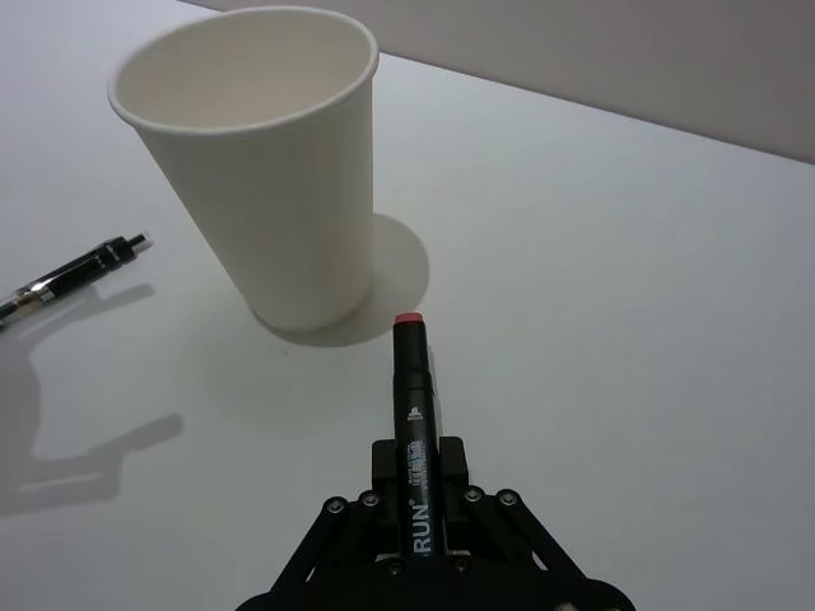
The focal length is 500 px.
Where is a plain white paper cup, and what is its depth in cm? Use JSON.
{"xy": [282, 191], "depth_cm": 17.7}
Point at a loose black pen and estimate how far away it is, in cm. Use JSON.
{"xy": [77, 273], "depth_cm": 26.0}
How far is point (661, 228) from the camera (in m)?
0.28
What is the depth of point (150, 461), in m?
0.22
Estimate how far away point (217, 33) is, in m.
0.20
